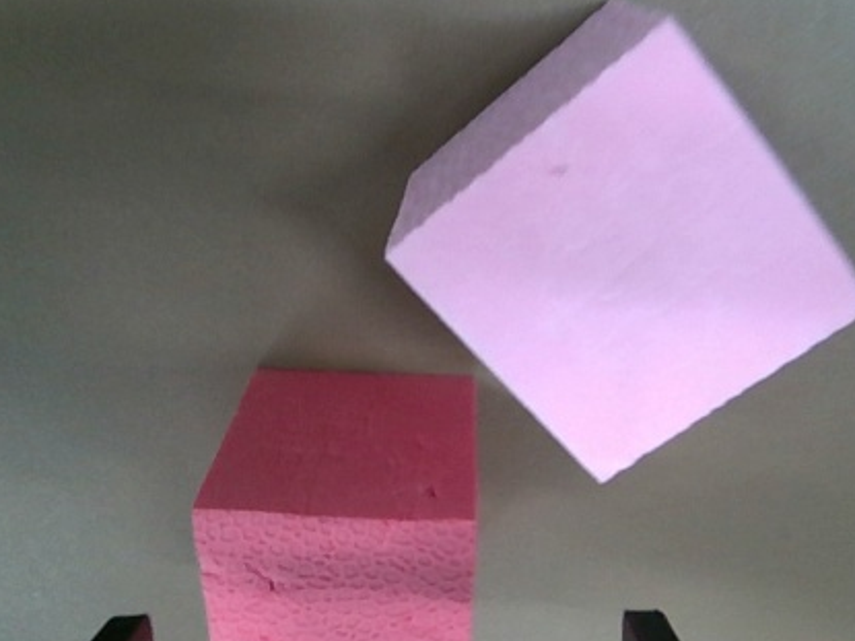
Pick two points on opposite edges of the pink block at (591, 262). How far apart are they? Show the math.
Real size ≈ 5.9 cm
Edge pixels: (472, 350), (761, 138)
Apparent size = √((761 - 472)² + (350 - 138)²) = 358 px
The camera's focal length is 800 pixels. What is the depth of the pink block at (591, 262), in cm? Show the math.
Depth = focal length × real size / apparent size = 800 × 5.9 / 358 = 13.2 cm
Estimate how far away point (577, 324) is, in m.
0.14
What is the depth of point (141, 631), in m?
0.14
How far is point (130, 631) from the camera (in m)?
0.14
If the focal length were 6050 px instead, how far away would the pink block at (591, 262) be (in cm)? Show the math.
Depth = focal length × real size / apparent size = 6050 × 5.9 / 358 = 99.7 cm
